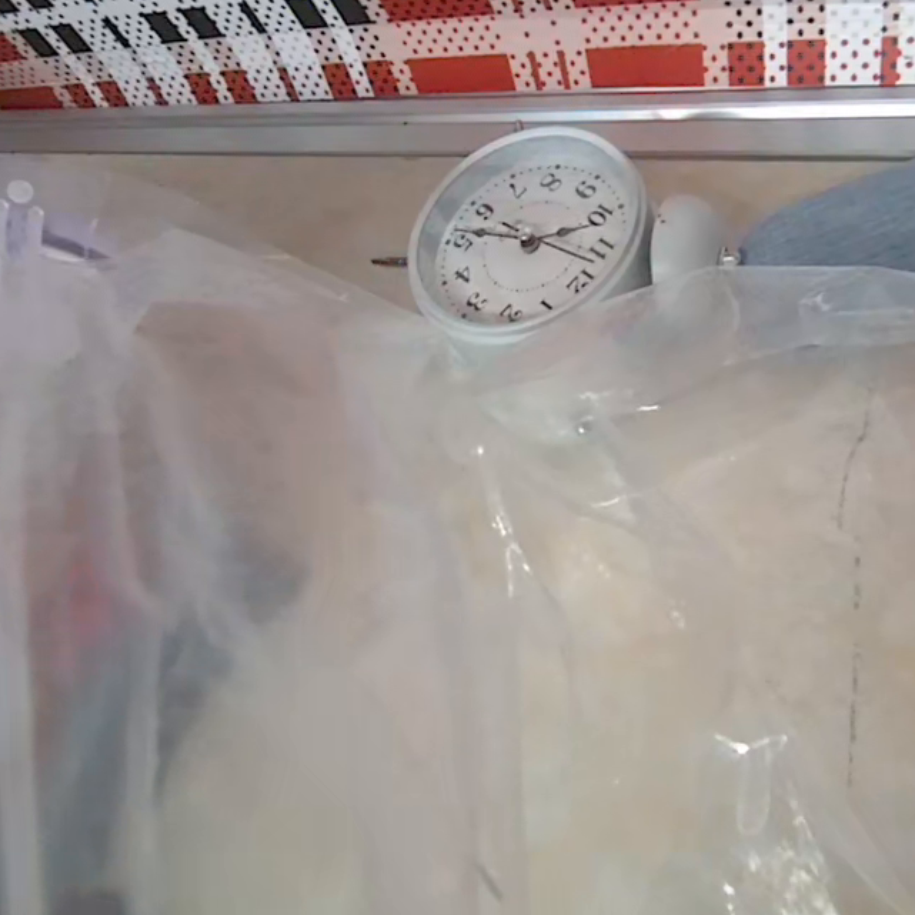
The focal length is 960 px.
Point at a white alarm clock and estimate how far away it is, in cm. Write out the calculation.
Location: (533, 230)
Edge pixels: (410, 280), (641, 182)
Apparent size = √((641 − 410)² + (280 − 182)²) = 251 px
Real size ≈ 10.6 cm
Depth = focal length × real size / apparent size = 960 × 10.6 / 251 = 40.5 cm
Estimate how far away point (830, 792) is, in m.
0.308
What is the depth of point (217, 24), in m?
0.569
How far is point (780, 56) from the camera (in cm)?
47.6
